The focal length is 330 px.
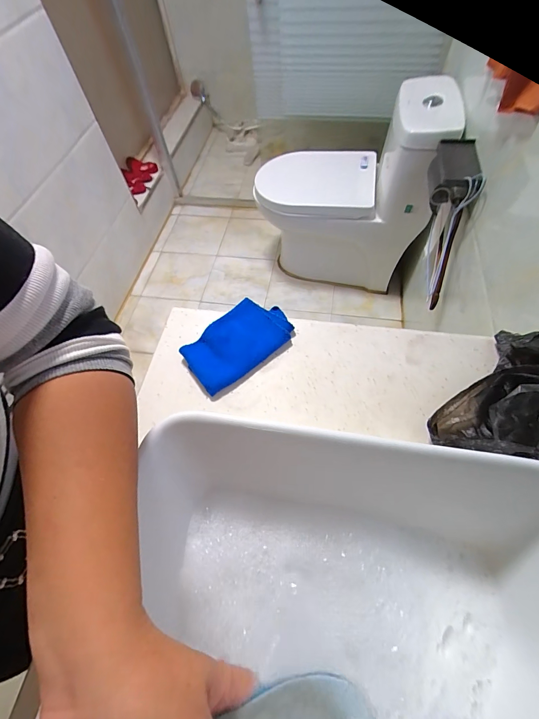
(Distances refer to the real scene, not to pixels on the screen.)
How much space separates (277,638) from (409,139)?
1126 millimetres

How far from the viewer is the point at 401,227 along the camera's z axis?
1.169 metres

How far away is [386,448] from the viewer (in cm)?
26.4

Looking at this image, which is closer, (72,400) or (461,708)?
(72,400)

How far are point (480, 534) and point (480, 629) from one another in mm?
74

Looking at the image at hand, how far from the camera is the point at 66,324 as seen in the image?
0.220 m

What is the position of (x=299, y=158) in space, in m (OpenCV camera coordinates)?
(0.123, -0.826, 1.346)

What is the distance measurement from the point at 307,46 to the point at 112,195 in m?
0.907

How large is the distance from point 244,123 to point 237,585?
89.31 inches

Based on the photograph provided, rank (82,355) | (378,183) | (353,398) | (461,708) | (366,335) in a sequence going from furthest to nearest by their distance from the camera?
(378,183)
(366,335)
(353,398)
(461,708)
(82,355)

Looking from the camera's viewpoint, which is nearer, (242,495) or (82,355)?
(82,355)

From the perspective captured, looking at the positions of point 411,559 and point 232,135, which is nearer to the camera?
point 411,559

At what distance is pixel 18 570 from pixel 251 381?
298 millimetres

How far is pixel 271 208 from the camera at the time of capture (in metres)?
1.189

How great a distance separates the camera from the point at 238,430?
0.283 meters

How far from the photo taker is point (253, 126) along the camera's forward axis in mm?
1934

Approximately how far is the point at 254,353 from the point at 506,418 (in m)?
0.298

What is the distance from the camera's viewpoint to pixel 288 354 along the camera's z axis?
45.7 centimetres

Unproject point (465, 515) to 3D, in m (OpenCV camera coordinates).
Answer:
(0.167, 0.133, 0.280)

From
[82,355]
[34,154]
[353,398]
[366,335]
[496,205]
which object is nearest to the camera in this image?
[82,355]

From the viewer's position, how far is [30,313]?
0.200 m

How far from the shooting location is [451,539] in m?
0.305

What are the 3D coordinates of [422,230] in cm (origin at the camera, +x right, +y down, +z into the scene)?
(54.4, -45.9, 116.5)
